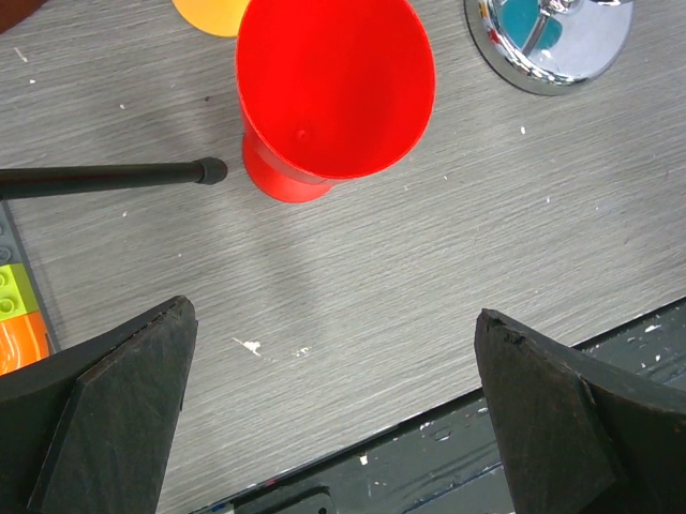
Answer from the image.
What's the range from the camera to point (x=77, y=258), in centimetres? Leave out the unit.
31.2
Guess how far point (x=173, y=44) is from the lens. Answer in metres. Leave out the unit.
0.321
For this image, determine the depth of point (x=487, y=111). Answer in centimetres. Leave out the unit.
37.5
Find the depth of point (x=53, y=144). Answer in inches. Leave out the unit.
12.1
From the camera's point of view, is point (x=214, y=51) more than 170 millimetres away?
Yes.
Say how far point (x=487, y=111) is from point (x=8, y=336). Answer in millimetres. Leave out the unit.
373
